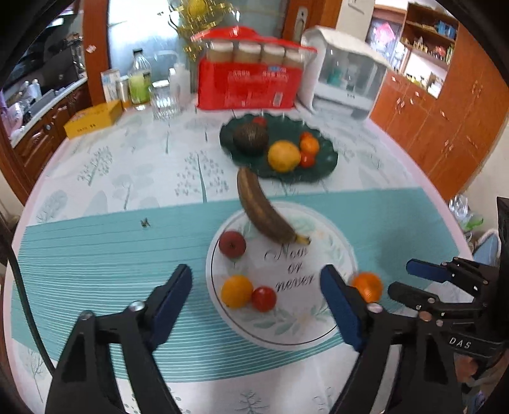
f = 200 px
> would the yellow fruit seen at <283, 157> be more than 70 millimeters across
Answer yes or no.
no
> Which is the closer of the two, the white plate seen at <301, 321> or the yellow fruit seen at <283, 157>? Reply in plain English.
Looking at the white plate seen at <301, 321> and the yellow fruit seen at <283, 157>, what sits nearer the lens is the white plate.
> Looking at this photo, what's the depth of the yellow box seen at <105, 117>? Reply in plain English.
The depth of the yellow box seen at <105, 117> is 36.6 centimeters.
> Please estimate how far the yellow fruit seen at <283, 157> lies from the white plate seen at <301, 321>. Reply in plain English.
Between the yellow fruit seen at <283, 157> and the white plate seen at <301, 321>, the distance is 23.4 centimeters.
